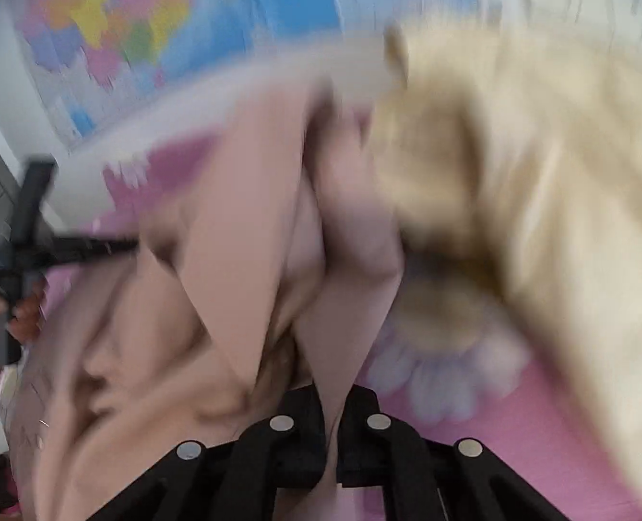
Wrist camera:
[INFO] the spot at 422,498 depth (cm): 4.2
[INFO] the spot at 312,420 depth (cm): 7.5
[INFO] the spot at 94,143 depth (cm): 50.6
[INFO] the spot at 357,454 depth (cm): 6.4
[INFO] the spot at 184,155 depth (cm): 43.9
